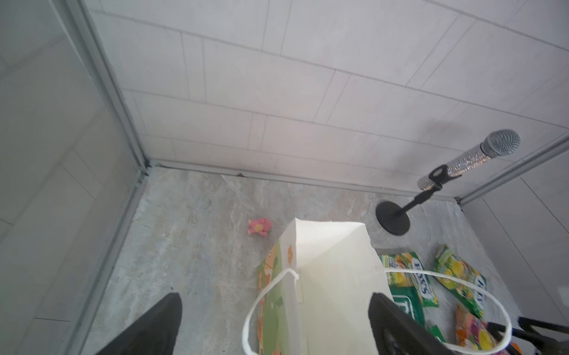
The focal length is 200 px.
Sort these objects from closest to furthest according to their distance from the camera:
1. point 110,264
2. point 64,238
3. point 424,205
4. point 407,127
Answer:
point 64,238 → point 110,264 → point 407,127 → point 424,205

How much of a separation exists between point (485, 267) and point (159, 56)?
1052mm

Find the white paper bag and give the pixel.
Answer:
[332, 276]

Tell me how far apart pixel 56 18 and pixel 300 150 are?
511mm

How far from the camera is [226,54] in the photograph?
38.8cm

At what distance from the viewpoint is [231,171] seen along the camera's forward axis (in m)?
0.608

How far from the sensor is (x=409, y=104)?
48.4 centimetres

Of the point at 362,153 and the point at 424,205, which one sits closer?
the point at 362,153

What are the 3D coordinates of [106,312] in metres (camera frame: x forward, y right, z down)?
(0.375, -0.323, 0.227)

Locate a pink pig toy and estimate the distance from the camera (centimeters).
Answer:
[260, 227], 50.9 centimeters

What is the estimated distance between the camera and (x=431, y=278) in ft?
1.878

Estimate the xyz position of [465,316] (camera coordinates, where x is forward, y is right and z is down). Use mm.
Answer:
(510, 488, 318)

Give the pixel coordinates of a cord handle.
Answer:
(255, 307)

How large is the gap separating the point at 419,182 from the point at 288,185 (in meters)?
0.383

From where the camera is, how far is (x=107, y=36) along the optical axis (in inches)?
13.97

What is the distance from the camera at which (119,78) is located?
1.352 feet

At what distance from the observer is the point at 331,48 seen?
0.385 m

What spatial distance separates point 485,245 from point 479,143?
1.273ft

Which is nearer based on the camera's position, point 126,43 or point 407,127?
point 126,43

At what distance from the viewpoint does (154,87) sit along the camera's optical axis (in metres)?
0.433
